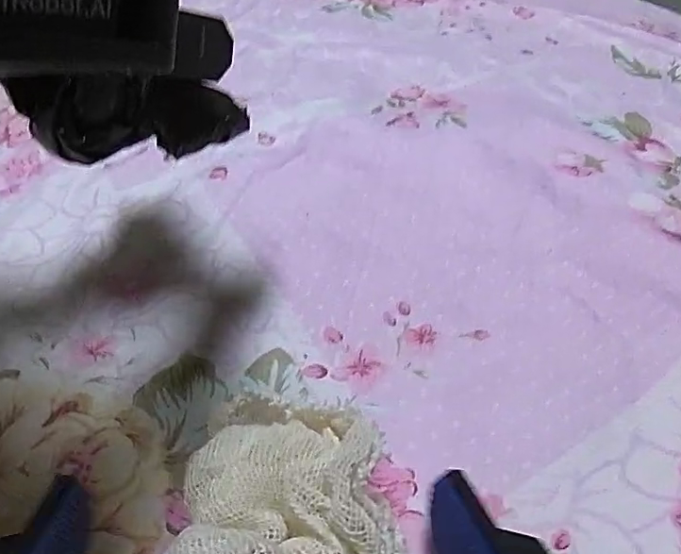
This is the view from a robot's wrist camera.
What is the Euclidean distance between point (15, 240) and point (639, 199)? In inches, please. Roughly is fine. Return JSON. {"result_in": 10}
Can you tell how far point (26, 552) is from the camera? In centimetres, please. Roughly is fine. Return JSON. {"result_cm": 8}
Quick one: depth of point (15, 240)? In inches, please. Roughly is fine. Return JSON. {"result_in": 8}
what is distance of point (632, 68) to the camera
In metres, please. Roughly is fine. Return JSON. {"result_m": 0.32}
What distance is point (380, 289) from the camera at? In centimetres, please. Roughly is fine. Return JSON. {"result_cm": 19}
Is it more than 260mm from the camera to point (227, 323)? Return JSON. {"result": false}
